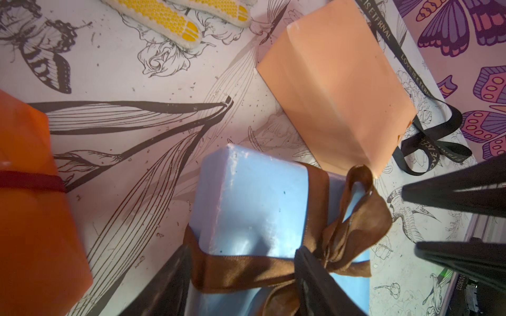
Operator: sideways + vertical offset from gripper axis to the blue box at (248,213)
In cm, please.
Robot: 0.2 cm right / 1.2 cm up.
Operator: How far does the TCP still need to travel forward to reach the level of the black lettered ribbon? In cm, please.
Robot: Approx. 22.7 cm.
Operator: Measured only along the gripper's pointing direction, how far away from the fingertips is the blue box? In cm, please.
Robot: Approx. 1.7 cm.
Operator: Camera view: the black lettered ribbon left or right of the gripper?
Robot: Right.
